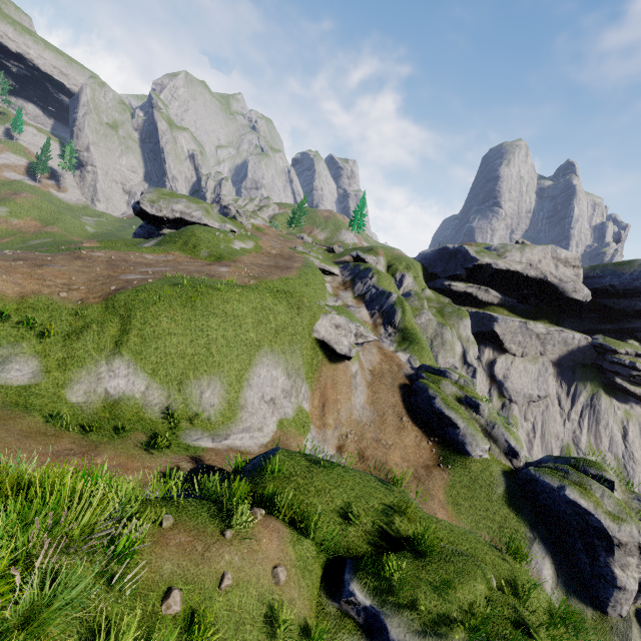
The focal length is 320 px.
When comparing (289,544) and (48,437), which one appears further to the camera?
(48,437)

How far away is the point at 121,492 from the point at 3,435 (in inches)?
285

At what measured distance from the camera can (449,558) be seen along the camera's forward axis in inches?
310

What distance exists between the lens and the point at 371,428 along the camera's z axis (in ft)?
68.8

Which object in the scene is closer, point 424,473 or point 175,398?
point 175,398

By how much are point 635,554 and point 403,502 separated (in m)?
15.4

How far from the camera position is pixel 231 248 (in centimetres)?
3378

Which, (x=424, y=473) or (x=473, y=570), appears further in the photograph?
(x=424, y=473)

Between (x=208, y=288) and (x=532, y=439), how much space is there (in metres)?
50.3

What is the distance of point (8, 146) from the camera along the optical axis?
244ft

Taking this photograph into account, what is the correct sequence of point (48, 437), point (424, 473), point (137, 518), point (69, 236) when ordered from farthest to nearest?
point (69, 236) → point (424, 473) → point (48, 437) → point (137, 518)

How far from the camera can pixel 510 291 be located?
54750 millimetres

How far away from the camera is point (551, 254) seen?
52.5m

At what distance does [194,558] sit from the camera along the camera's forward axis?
5.93 meters

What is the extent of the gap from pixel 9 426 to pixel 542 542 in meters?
24.3

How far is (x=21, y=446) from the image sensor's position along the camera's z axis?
32.6 ft

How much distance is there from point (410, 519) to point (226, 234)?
34.7m

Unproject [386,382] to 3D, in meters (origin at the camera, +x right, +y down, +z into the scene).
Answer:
(5.14, 4.82, 25.09)

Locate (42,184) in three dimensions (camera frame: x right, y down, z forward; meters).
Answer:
(-64.33, -31.41, 74.19)

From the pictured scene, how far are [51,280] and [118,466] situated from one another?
38.7ft

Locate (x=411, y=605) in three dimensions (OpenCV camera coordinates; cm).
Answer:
(186, 586, 659)

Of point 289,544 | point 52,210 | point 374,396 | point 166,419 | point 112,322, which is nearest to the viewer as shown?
point 289,544

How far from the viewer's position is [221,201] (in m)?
78.6
